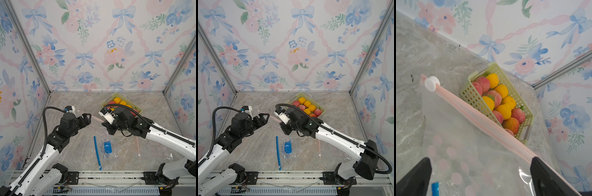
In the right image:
Determine the axial distance between the fingertips and the green perforated basket at pixel 472,93. Round it.

approx. 29cm

What's the left-right separation from the fingertips to the green perforated basket at pixel 472,93? Round it.

3cm to the left

